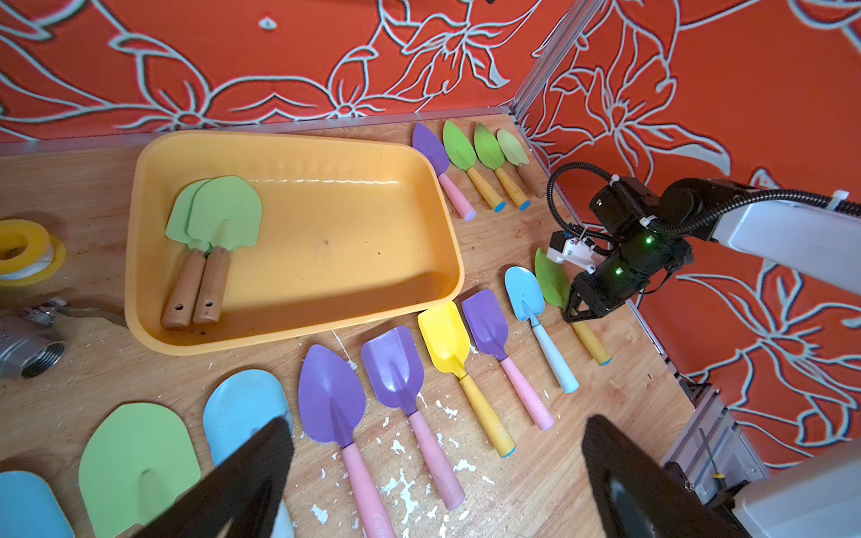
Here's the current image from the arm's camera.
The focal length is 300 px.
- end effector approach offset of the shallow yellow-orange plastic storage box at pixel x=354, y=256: 333 millimeters.
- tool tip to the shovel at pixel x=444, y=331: 342 millimeters.
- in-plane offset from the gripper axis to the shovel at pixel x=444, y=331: 13 millimeters to the right; 194 millimeters down.
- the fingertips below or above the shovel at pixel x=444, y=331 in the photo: Below.
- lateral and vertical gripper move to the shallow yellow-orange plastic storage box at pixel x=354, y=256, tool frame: 118 millimeters to the left; 107 millimeters down.
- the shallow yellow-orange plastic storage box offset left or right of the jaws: 118 millimeters to the left.
